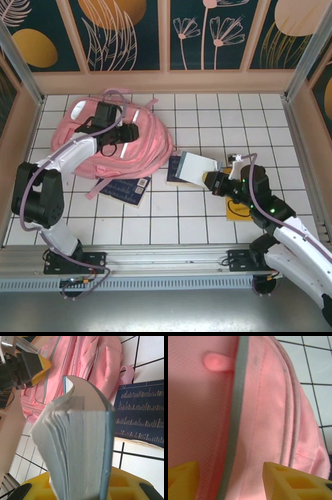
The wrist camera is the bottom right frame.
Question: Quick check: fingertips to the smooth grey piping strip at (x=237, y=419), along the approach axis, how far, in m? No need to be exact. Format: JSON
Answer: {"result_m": 0.02}

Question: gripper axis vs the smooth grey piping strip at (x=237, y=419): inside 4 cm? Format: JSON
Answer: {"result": true}

